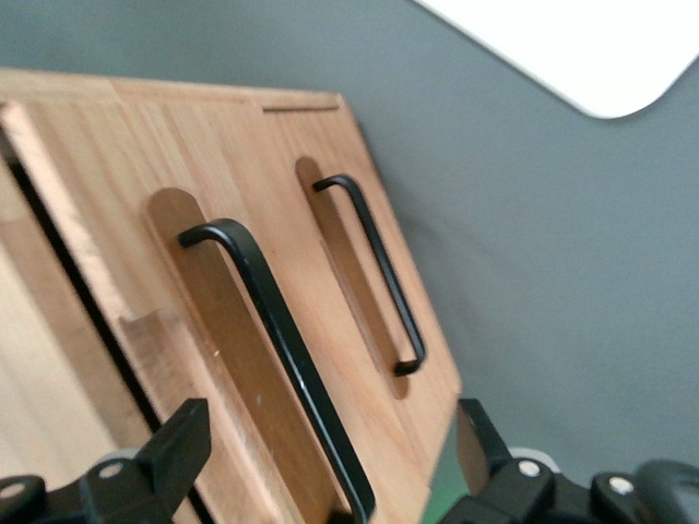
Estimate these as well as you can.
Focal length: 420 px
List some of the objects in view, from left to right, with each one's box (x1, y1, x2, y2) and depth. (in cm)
wooden cabinet: [0, 71, 460, 523], 17.5 cm
white board: [415, 0, 699, 118], 32.1 cm

